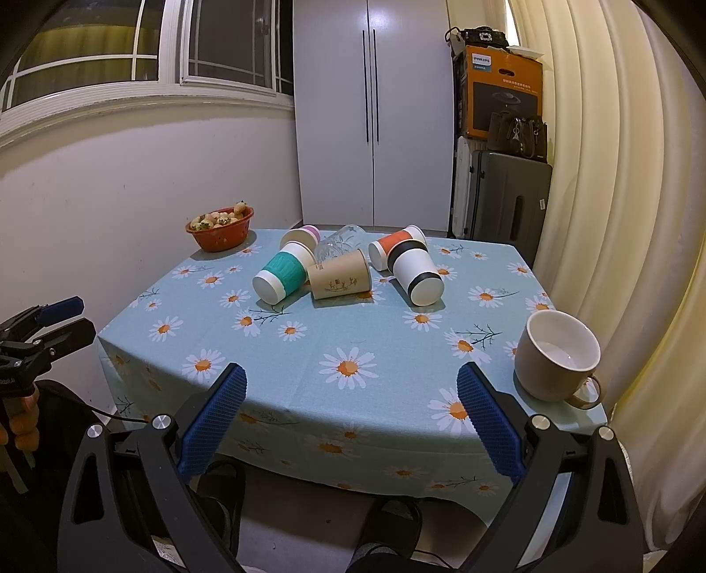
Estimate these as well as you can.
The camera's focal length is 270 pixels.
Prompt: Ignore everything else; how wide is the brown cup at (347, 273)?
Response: 0.057 meters.

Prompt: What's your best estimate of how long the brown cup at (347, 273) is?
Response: 0.088 meters.

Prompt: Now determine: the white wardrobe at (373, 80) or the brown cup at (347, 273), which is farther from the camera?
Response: The white wardrobe.

